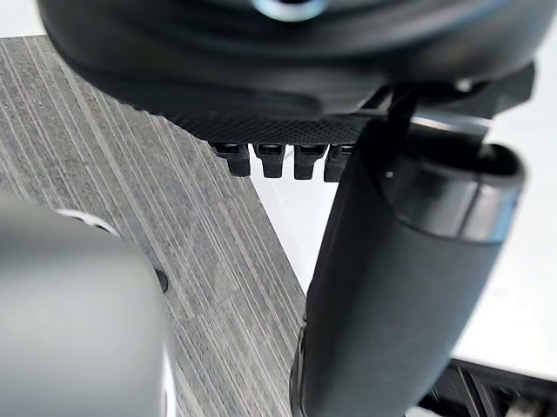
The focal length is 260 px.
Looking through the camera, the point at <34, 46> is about 488 mm away.
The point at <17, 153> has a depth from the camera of 460 mm.
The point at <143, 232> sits 540 mm from the camera.
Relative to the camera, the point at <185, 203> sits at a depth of 592 mm.
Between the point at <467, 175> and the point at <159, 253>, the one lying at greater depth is the point at <159, 253>.
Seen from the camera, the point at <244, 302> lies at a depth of 621 mm.
